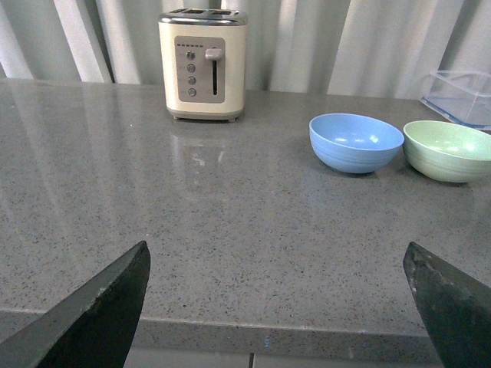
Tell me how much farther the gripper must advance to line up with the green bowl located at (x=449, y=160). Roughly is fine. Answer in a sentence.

Along where the gripper points, the separation between its tips and the green bowl is 11 in.

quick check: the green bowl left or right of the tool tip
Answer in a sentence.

The green bowl lies to the gripper's right.

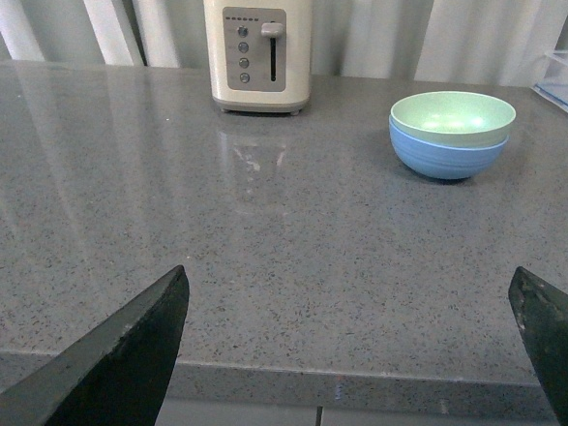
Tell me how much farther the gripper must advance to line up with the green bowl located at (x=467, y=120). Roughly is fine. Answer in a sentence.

Along where the gripper points, the separation between its tips and the green bowl is 15 in.

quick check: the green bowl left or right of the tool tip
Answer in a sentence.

The green bowl lies to the gripper's right.

